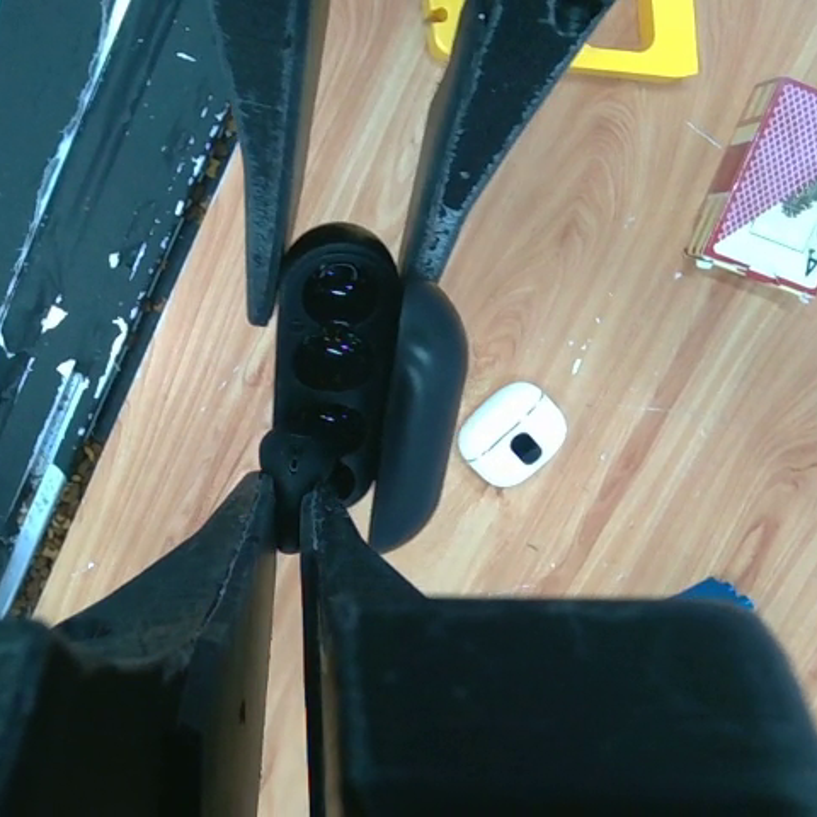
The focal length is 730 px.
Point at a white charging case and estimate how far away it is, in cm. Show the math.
Pixel: (511, 433)
Endpoints: (474, 473), (549, 398)
Span in pixels = √((549 − 474)² + (473 − 398)²) = 106 px
Physical span ≈ 5.4 cm
Distance from the camera = focal length × physical span / span in pixels = 730 × 5.4 / 106 = 37.2 cm
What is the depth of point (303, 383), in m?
0.148
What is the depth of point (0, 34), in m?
0.345
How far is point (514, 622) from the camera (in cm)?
3.3
